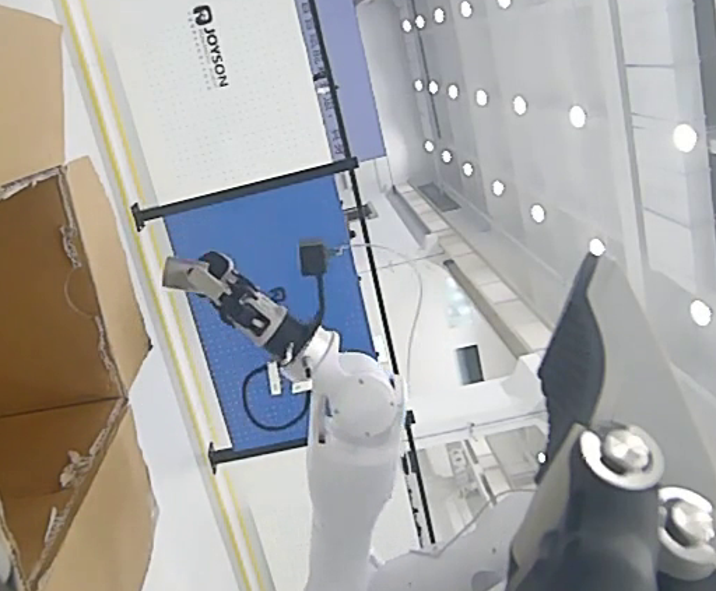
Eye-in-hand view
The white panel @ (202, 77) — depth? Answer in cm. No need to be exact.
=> approx. 305 centimetres
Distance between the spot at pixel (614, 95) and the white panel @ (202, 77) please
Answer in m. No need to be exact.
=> approx. 4.23 metres
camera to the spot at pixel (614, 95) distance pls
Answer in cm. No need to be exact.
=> approx. 599 centimetres
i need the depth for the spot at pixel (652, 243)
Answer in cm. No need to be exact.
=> approx. 623 centimetres
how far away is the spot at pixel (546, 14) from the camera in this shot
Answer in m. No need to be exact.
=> approx. 6.66 metres
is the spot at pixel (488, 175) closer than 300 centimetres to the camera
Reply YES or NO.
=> NO
